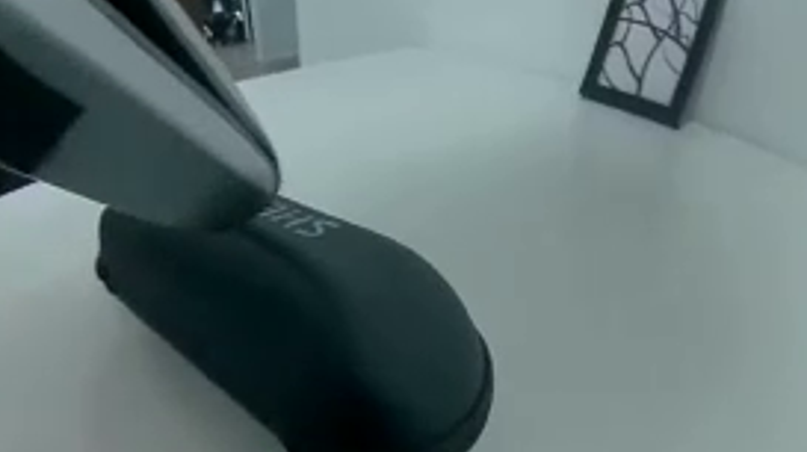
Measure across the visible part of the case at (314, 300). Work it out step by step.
True span ≈ 6.4 cm
Opposite edges: (231, 393), (373, 235)
Span in pixels = √((373 − 231)² + (393 − 235)²) = 212 px
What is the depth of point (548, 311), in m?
0.19
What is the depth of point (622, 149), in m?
0.32
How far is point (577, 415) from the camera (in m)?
0.15
